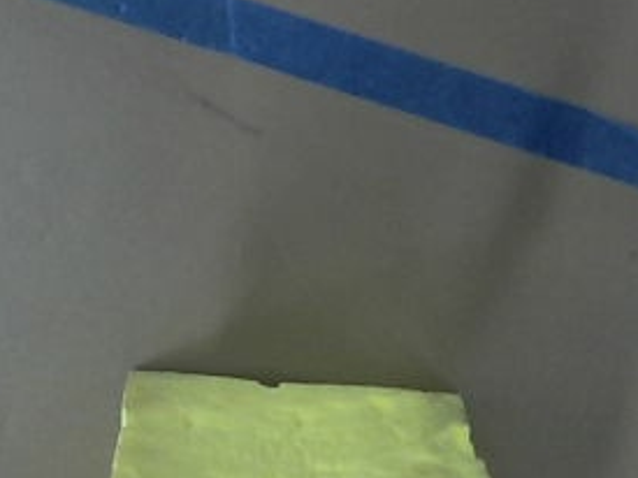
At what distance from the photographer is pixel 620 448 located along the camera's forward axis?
207 mm

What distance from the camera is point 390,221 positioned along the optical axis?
19.1cm

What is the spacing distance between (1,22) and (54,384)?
0.222ft

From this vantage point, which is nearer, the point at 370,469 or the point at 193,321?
the point at 370,469

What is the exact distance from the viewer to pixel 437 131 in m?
0.19

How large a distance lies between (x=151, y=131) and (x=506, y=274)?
2.67 inches

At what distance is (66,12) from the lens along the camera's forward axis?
0.18 meters

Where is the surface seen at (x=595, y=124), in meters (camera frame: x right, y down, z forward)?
(0.047, -0.020, 0.187)

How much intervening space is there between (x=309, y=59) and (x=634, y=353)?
80mm

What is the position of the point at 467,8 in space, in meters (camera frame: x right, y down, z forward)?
(0.024, -0.038, 0.179)

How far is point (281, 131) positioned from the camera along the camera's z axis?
0.18 metres

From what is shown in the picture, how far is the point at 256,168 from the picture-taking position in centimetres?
18.7

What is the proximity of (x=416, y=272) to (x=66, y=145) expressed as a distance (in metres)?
0.07

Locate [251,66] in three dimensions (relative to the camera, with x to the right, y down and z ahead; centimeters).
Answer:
(-1.1, -2.9, 18.1)

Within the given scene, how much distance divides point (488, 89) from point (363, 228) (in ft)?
0.10

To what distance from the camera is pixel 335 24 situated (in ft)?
0.59

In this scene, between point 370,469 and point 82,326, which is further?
point 82,326

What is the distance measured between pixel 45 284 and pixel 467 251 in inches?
3.00

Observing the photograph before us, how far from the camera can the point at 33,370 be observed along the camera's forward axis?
197mm

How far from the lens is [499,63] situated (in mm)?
183
